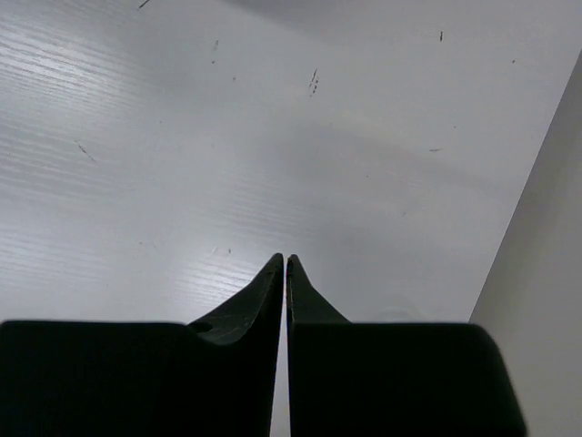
What is the true 3D distance from the point at <494, 295> to the point at <311, 243>? Answer in a sentence. I'd say 212 millimeters.
The point at <311, 243> is less than 130 millimeters from camera, true? nope
Would you say the point at <494, 295> sits under 660 millimeters away from the camera? yep
What is the distance between the camera and the point at <352, 28>? Tell me briefly. Maybe 253 millimeters.
Tell me the distance from the camera to the point at <568, 211>. Answer in a sentence. The camera is 320 millimeters from the point at <568, 211>.
depth check: the point at <411, 305> beyond the point at <60, 59>? yep
I'd like to know the distance between the point at <60, 59> and the point at <352, 28>. Tell me briefly. Somewhere around 189 millimeters.
Is the point at <322, 91> more distant from the camera than 400 millimeters? nope
